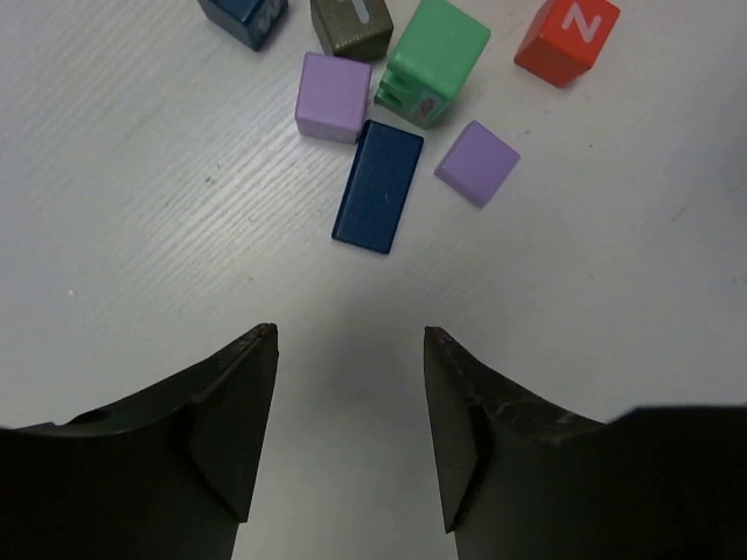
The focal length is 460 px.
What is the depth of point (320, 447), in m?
0.25
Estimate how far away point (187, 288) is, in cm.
23.3
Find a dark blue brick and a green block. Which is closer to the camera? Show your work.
Dark blue brick: pixel (376, 202), depth ≈ 22.1 cm
Green block: pixel (434, 61), depth ≈ 17.2 cm
Depths: 17.2 < 22.1
Closer to the camera: green block
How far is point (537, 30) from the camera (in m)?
0.21
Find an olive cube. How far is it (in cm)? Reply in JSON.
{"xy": [353, 26], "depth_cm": 19.7}
